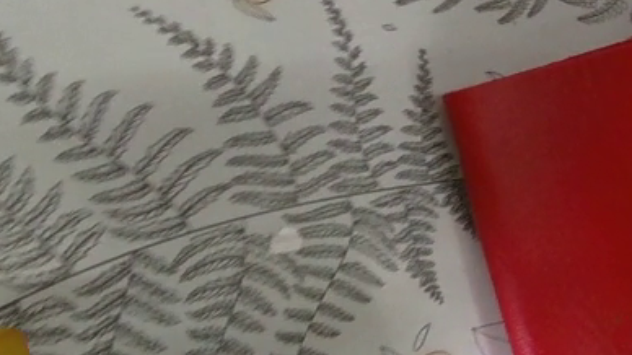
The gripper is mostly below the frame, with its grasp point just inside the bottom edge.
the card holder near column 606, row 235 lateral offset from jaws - Right: 0.064 metres
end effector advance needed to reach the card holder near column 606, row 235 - 0.056 metres
